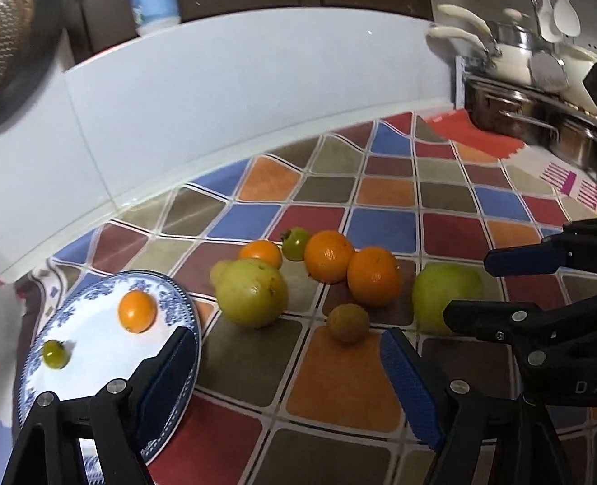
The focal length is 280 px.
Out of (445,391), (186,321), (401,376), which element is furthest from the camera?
(186,321)

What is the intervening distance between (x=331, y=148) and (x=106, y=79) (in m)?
0.325

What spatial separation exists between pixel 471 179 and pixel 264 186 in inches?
11.35

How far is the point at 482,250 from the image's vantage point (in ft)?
0.731

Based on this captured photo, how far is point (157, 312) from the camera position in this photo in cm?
21.1

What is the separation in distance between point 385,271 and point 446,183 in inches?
8.75

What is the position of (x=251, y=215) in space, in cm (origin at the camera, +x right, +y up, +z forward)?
(-5.5, 3.2, 32.3)

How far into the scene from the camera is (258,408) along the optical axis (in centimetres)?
14.7

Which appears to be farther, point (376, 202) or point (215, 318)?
point (376, 202)

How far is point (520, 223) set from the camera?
24.3 cm

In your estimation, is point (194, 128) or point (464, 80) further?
point (464, 80)

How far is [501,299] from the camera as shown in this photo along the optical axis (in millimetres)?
177

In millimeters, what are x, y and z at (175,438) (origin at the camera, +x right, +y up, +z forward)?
(-78, -124, 131)

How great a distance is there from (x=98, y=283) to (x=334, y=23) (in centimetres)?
48.6

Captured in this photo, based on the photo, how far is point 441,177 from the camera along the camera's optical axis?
338mm

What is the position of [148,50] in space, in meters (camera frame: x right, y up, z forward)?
(-0.176, 0.235, 0.238)

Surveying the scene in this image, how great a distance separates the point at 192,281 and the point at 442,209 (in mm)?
274

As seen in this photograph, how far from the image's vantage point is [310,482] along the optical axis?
107 mm

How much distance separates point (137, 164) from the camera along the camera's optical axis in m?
0.304

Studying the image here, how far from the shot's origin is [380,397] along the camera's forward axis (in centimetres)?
14.3

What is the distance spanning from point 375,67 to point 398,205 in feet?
0.960

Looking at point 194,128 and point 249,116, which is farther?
point 249,116

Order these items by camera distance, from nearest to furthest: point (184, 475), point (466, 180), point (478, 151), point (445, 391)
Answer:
point (445, 391) < point (184, 475) < point (466, 180) < point (478, 151)
